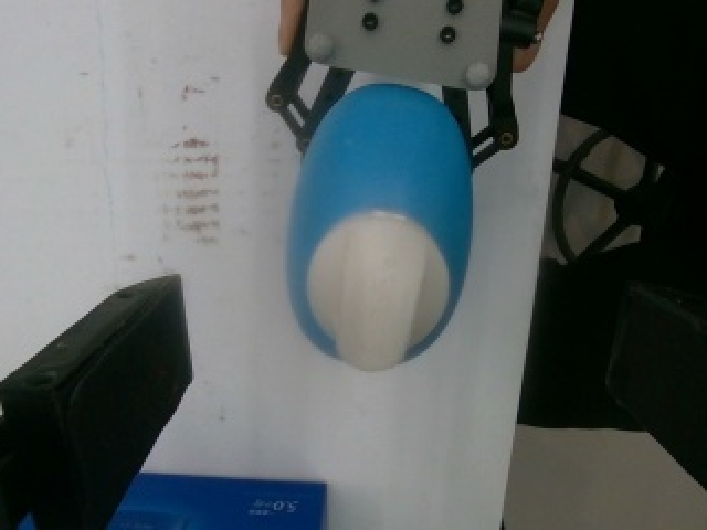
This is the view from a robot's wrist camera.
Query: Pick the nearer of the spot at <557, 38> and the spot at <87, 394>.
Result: spot at <87, 394>
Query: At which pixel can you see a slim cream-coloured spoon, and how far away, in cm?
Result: slim cream-coloured spoon not found
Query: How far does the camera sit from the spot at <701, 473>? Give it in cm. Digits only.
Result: 7.4
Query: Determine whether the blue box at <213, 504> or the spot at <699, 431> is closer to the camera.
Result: spot at <699, 431>
